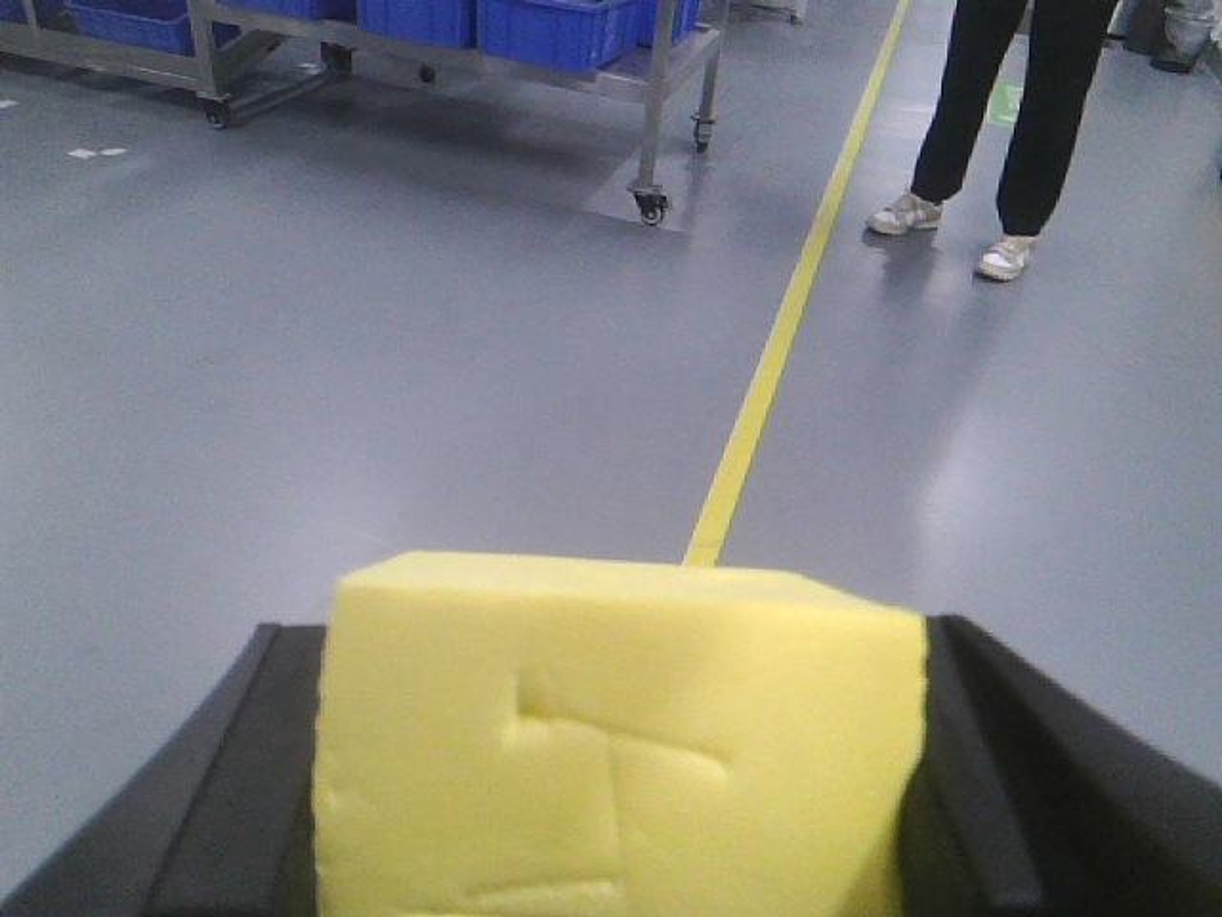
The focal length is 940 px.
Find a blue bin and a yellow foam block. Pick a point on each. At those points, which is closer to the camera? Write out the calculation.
Blue bin: pixel (451, 33), depth: about 247.9 cm
Yellow foam block: pixel (558, 736), depth: about 8.3 cm
Compare the depths: 8.3 < 247.9
Closer: yellow foam block
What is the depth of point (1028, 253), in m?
2.544
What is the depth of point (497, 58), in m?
2.477
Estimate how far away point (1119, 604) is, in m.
1.567
